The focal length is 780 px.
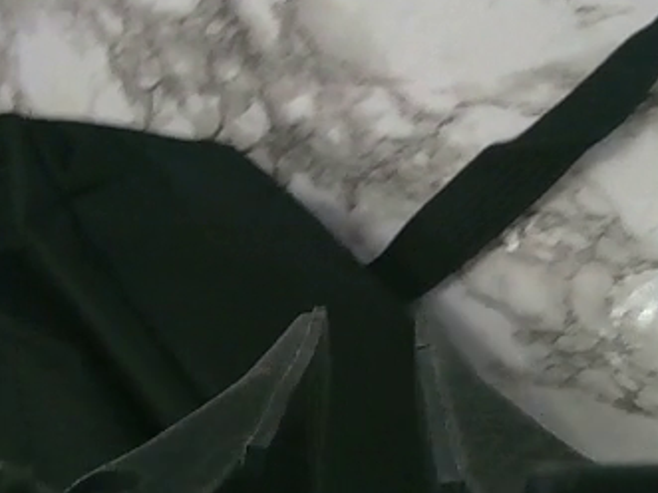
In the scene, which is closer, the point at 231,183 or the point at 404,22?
the point at 231,183

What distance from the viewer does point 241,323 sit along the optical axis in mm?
232

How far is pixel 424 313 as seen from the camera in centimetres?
28.3

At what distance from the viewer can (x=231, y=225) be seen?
9.93 inches

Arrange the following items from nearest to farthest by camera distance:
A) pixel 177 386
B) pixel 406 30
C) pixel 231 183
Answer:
1. pixel 177 386
2. pixel 231 183
3. pixel 406 30

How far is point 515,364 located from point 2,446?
0.16m

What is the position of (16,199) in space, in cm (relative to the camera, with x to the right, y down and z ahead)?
(-9.9, -1.5, 25.8)

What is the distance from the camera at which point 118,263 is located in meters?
0.24

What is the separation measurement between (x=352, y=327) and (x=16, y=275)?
0.11 metres

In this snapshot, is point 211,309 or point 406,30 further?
point 406,30

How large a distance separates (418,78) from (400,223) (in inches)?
2.29

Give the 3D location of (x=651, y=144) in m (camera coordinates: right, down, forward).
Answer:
(0.108, -0.034, 0.250)

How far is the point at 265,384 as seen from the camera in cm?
11.1

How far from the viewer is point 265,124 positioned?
33.9 cm

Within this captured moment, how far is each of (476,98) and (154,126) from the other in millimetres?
161

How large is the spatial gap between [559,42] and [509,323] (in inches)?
4.04

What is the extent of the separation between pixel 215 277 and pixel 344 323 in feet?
0.14

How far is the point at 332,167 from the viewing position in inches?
12.45

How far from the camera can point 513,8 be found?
0.29 metres

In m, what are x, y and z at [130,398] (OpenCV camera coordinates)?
(-0.055, 0.043, 0.225)

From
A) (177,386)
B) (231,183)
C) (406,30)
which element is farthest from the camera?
(406,30)

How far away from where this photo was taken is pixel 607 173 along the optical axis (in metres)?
0.26

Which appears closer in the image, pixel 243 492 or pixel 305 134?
pixel 243 492
